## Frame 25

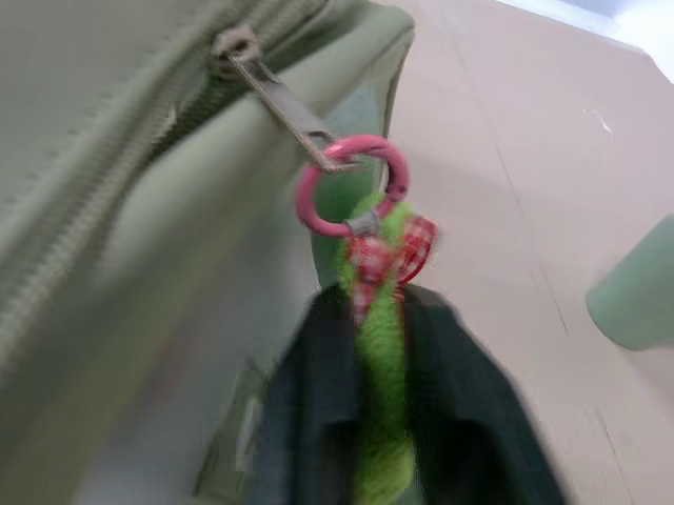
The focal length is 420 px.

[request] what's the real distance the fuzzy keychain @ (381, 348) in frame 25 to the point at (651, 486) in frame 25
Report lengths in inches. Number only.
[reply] 8.8
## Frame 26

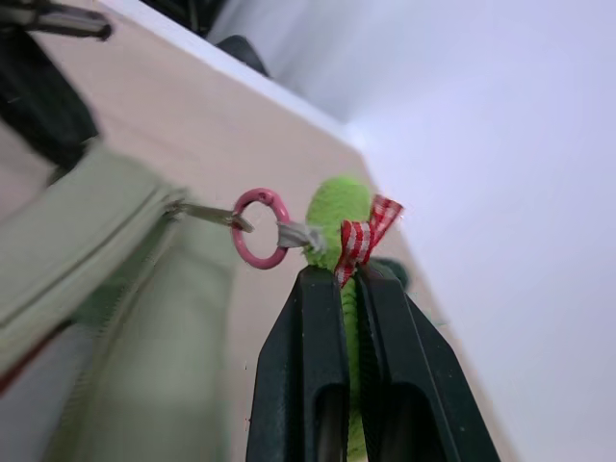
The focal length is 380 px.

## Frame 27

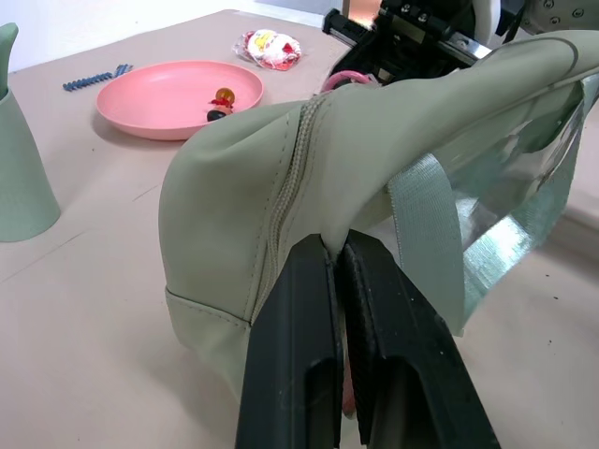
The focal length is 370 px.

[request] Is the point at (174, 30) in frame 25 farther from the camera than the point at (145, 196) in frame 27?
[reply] no
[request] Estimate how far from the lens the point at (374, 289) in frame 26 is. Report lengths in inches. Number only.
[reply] 3.0
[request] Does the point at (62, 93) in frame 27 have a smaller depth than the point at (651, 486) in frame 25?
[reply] no
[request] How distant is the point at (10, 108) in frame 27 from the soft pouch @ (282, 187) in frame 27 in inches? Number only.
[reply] 9.4
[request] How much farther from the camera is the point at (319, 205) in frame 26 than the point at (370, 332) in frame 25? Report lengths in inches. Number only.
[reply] 0.9
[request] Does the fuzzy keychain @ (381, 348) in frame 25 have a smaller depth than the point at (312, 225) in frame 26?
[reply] yes
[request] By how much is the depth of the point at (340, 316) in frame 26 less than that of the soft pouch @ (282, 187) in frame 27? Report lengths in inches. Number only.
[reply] 1.8
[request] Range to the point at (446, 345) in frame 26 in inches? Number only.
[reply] 2.7
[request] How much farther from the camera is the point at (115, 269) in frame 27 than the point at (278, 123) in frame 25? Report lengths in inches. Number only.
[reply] 7.1
